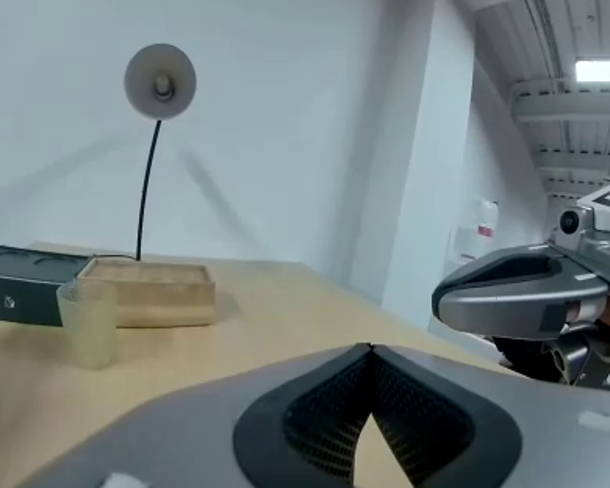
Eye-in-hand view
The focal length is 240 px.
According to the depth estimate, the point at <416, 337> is 47.9 cm from the camera.
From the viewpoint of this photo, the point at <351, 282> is 122.6 cm away.
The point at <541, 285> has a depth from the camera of 8.3 cm.
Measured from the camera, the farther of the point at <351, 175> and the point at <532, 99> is the point at <532, 99>.
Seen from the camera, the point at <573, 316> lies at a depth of 6.9 cm.
